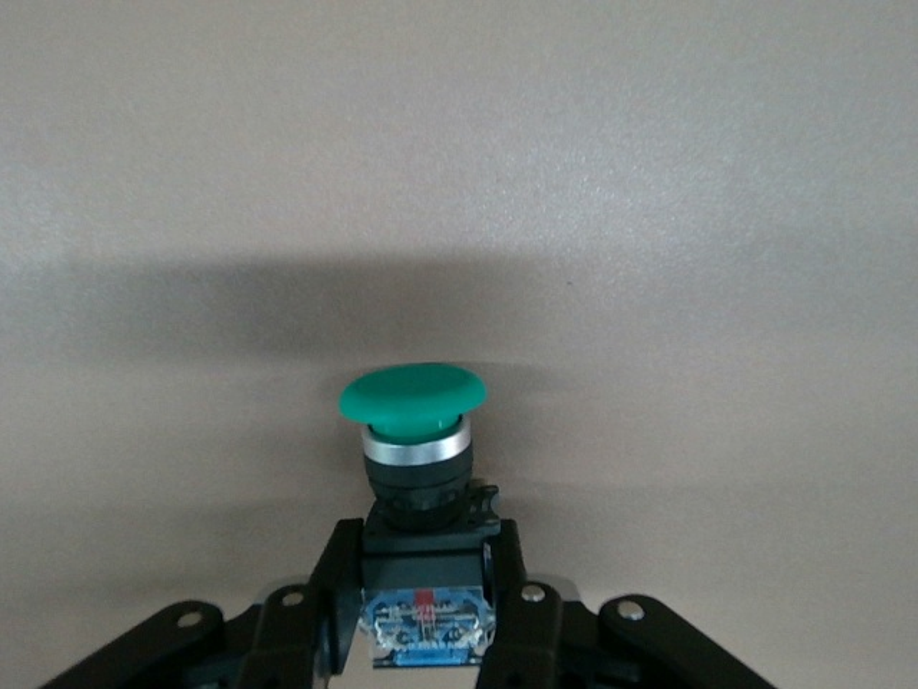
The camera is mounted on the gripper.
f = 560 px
- Quick question, how long is the green-capped button seen at 409,402? A rough figure will do.
- 4 cm
- Range to the green-capped button seen at 409,402? A rough figure will do.
- 14 cm
